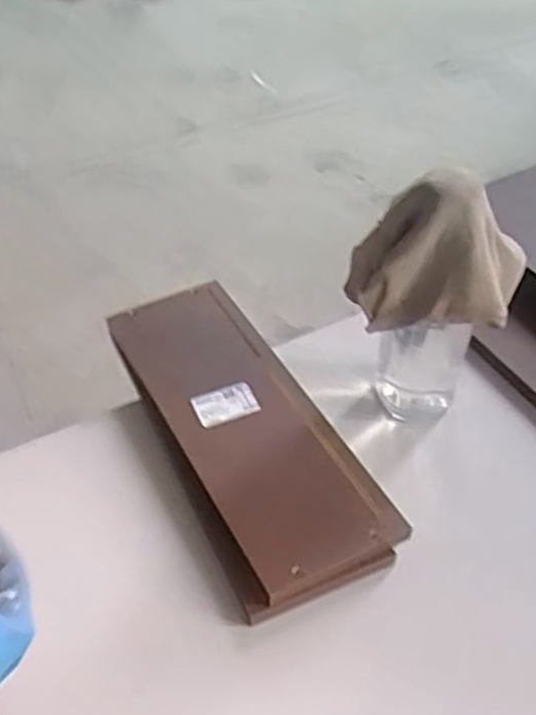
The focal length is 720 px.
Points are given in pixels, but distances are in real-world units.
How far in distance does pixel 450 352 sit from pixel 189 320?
283 mm

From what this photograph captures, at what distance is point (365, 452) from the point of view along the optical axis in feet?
2.384

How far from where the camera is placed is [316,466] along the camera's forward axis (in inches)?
26.37

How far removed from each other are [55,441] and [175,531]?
0.620 ft

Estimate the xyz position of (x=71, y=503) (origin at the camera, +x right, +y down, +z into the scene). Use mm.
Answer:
(-202, 151, 717)

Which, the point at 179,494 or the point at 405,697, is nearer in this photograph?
the point at 405,697

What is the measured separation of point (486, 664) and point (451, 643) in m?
0.034

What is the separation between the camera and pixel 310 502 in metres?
0.640

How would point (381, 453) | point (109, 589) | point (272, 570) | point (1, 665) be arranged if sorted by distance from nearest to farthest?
point (1, 665) → point (272, 570) → point (109, 589) → point (381, 453)

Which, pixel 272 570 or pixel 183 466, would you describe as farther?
pixel 183 466

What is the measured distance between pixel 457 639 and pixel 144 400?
0.381 m

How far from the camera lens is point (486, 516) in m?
0.671

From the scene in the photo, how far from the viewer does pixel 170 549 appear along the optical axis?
647 millimetres

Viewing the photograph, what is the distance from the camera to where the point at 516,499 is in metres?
0.683

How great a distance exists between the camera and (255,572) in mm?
584

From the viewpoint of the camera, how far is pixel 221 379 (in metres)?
0.757

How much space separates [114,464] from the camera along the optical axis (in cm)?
72.4

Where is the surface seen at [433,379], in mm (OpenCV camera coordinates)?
(172, 26, 754)

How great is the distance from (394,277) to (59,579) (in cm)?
42.0

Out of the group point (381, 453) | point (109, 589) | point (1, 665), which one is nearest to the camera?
point (1, 665)

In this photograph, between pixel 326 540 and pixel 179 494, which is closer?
pixel 326 540

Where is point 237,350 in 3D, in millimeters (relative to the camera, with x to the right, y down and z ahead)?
(-33, -5, 781)

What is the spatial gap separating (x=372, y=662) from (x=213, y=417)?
0.277 meters
